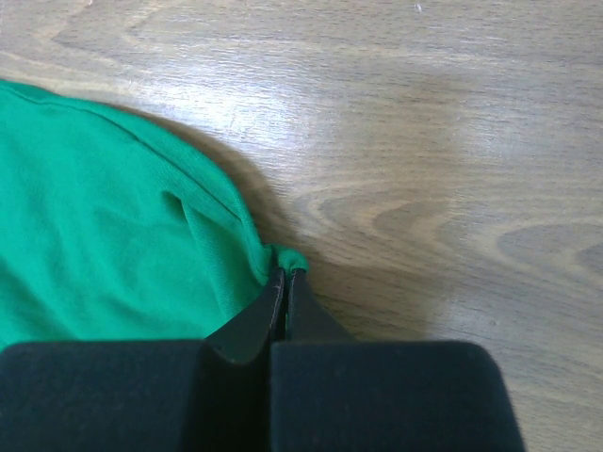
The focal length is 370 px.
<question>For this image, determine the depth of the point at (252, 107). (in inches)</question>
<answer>I'd say 6 inches.</answer>
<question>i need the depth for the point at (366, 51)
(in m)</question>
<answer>Maybe 0.13 metres.</answer>
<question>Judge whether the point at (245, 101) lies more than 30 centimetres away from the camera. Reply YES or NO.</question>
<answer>NO.</answer>
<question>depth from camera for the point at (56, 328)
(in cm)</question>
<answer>About 21 centimetres from the camera.</answer>
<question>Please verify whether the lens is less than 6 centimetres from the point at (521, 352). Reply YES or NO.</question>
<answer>NO.</answer>
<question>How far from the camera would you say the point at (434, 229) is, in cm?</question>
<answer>I'd say 14 centimetres.</answer>
